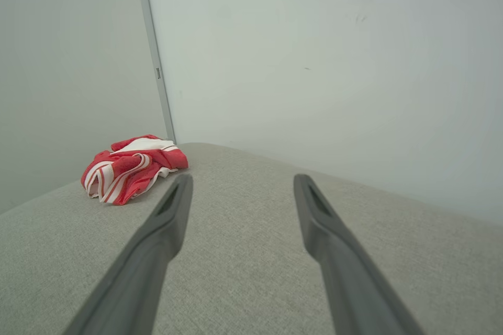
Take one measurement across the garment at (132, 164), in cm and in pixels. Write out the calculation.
True size ≈ 16.6 cm
Edge pixels: (87, 191), (172, 142)
Size in pixels = √((172 − 87)² + (191 − 142)²) = 98 px
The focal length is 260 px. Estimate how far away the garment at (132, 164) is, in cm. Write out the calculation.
Depth = focal length × true size / size in pixels = 260 × 16.6 / 98 = 44.0 cm
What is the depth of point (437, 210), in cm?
34.3
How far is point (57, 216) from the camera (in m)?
0.382
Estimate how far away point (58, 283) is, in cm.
26.7
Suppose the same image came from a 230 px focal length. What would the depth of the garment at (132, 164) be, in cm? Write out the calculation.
Depth = focal length × true size / size in pixels = 230 × 16.6 / 98 = 39.0 cm
